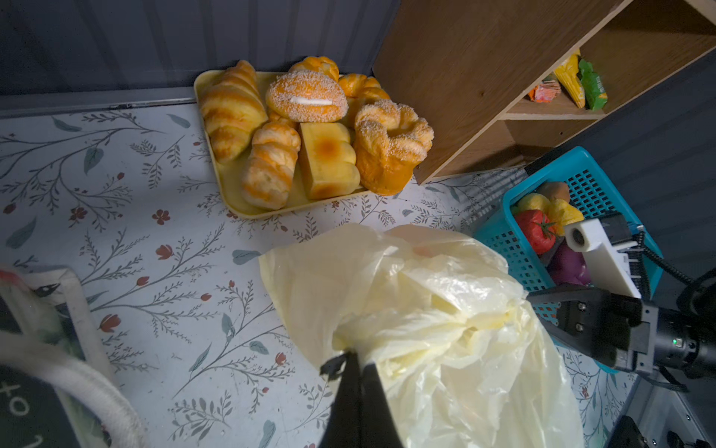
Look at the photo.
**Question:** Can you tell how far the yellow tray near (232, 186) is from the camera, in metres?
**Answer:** 0.323 m

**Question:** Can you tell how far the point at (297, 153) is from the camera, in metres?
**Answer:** 0.336 m

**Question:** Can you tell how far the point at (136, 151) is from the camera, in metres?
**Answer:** 0.302 m

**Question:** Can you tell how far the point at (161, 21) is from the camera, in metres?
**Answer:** 0.298 m

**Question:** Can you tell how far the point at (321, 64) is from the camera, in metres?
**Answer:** 0.409 m

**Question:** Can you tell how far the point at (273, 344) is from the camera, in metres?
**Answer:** 0.288 m

